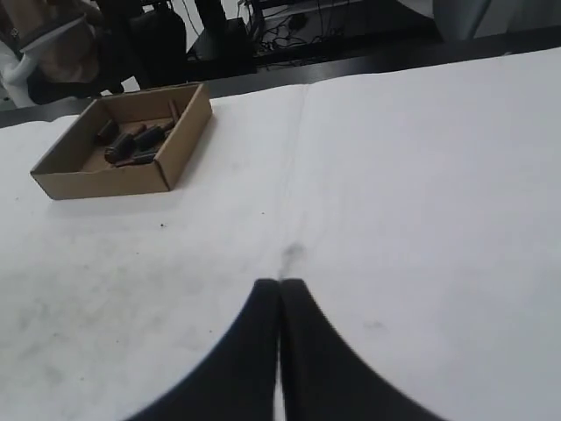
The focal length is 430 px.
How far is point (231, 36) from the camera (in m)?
2.003
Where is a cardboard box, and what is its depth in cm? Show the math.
Position in the image: (65, 162)
Endpoints: (42, 157), (199, 134)
Size in the image = sqrt((199 - 42)^2 + (157 - 134)^2) = 159 px
Actual size: about 17.3 cm
Depth = focal length * actual size / size in the image = 430 * 17.3 / 159 = 46.8 cm
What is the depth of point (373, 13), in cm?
239.3
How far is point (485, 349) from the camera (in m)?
0.252
